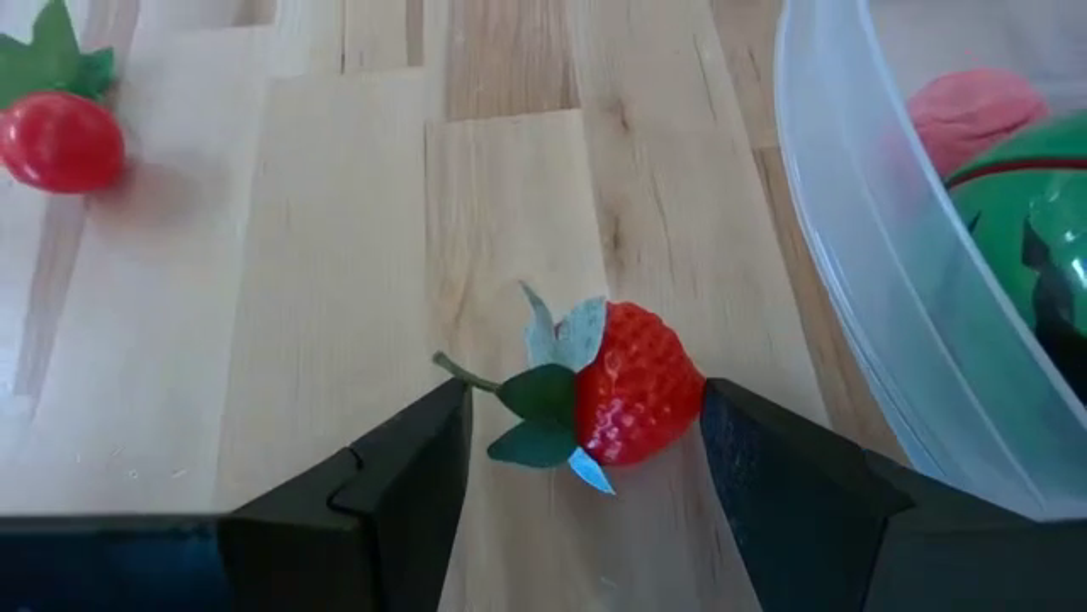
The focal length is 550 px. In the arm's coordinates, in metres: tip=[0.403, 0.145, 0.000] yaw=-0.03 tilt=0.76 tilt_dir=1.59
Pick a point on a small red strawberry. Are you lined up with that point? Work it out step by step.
Small red strawberry: pixel (605, 398)
Going straight down, the gripper lands at: (598, 406)
Gap right in the picture ≈ 0.002 m
Gap up in the picture ≈ 0.000 m
Picture right, in the arm's axes = (cos(yaw), sin(yaw)) = (cos(-0.03), sin(-0.03)) = (1.000, -0.030)
Picture up, in the arm's axes = (-sin(yaw), cos(yaw)) = (0.030, 1.000)
Move = gap right × picture right + gap up × picture up = 0.002 × (1.000, -0.030) + 0.000 × (0.030, 1.000) = (0.002, 0.000) m
Target = tip + move = (0.403, 0.145) + (0.002, 0.000) = (0.405, 0.145) m
Distance to move = √(0.002² + 0.000²) = 0.002 m
Lined up (within 0.02 m)? 0.002 < 0.02, so yes
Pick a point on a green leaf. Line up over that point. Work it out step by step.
Green leaf: pixel (537, 444)
Going straight down, the gripper lands at: (598, 406)
Gap right in the picture ≈ -0.012 m
Gap up in the picture ≈ -0.007 m
Picture right, in the arm's axes = (cos(yaw), sin(yaw)) = (cos(-0.03), sin(-0.03)) = (1.000, -0.030)
Picture up, in the arm's axes = (-sin(yaw), cos(yaw)) = (0.030, 1.000)
Move = gap right × picture right + gap up × picture up = -0.012 × (1.000, -0.030) + (-0.007) × (0.030, 1.000) = (-0.012, -0.007) m
Target = tip + move = (0.403, 0.145) + (-0.012, -0.007) = (0.391, 0.138) m
Distance to move = √((-0.012)² + (-0.007)²) = 0.014 m
Lined up before the move (within 0.02 m)? 0.014 < 0.02, so yes
